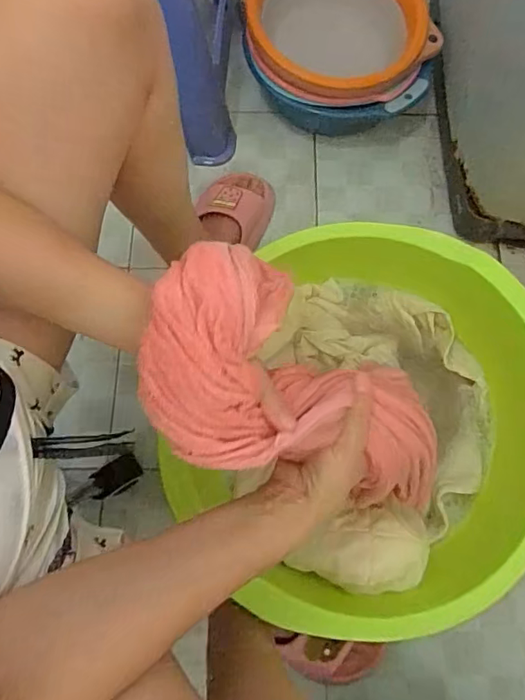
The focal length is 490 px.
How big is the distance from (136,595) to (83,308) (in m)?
0.196

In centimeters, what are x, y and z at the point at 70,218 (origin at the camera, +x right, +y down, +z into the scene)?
(-15.8, -11.2, 40.6)

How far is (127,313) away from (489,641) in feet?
1.965

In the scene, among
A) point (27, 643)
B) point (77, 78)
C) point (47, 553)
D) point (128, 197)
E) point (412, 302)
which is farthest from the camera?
point (412, 302)

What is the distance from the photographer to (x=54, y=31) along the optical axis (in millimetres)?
328

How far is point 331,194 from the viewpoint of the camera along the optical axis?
855 millimetres

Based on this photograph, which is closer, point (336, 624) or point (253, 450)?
point (253, 450)

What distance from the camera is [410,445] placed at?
0.419 metres

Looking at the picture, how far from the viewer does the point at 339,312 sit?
672 mm

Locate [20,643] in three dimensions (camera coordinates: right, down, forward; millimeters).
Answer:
(-136, 164, 315)

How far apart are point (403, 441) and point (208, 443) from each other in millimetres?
170

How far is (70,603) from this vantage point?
0.336 meters

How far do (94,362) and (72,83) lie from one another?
46.4 cm

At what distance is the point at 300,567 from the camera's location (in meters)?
0.559

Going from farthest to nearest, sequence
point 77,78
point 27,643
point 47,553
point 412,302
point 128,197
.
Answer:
point 412,302, point 128,197, point 47,553, point 77,78, point 27,643

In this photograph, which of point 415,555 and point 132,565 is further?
point 415,555

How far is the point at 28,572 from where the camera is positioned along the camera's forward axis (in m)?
0.385

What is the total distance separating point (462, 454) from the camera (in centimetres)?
62.7

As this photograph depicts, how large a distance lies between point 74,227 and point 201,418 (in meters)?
0.202

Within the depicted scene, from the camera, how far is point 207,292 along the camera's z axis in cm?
35.1

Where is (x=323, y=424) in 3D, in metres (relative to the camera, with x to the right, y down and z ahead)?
(0.049, 0.054, 0.377)

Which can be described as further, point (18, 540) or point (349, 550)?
point (349, 550)

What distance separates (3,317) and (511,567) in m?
0.534
